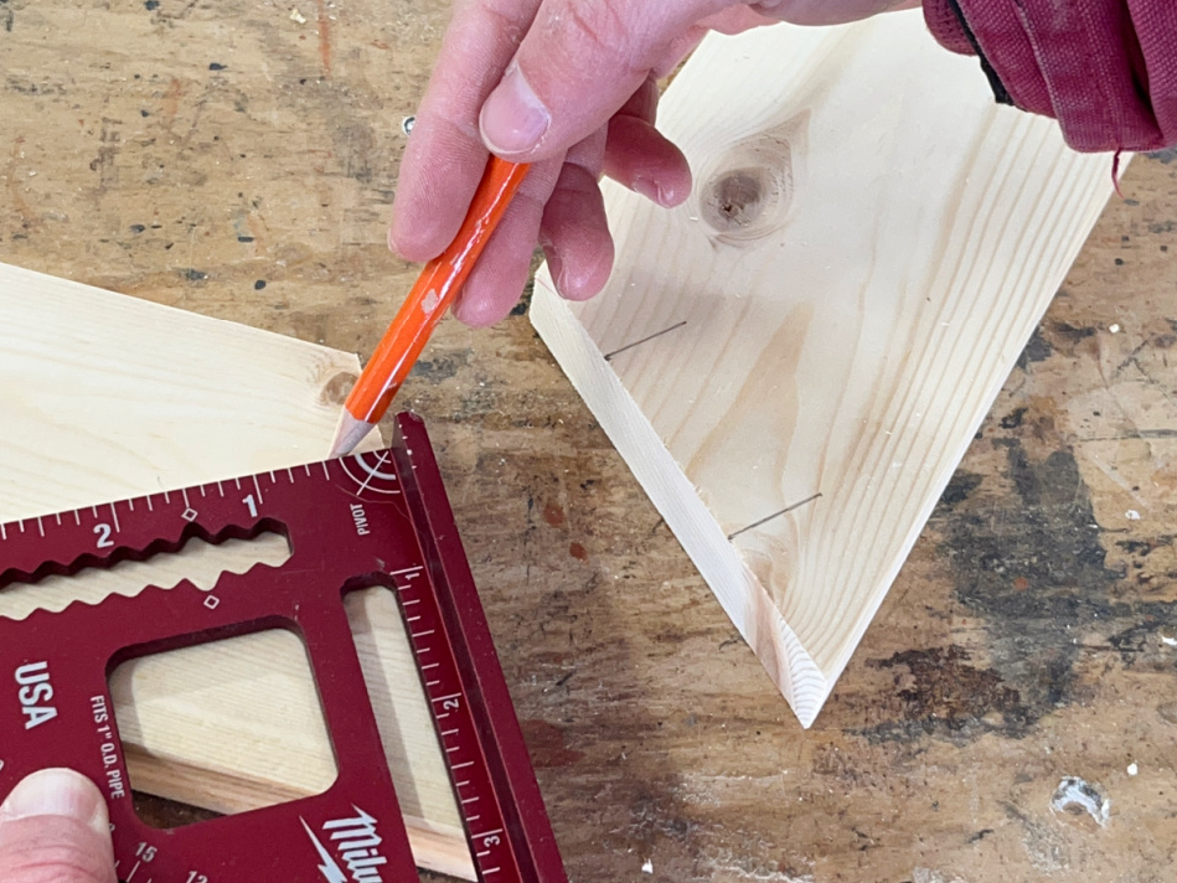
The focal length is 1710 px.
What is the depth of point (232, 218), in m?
0.342
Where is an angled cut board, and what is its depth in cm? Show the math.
Position in the image: (819, 315)
Edge pixels: (729, 613), (913, 17)
Apparent span = sqrt((913 - 729)^2 + (613 - 17)^2) = 624 px
Real span ≈ 11.5 cm
Distance = focal length * real span / apparent span = 1710 * 11.5 / 624 = 31.5 cm
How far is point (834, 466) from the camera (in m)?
0.301
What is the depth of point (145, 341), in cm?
30.6
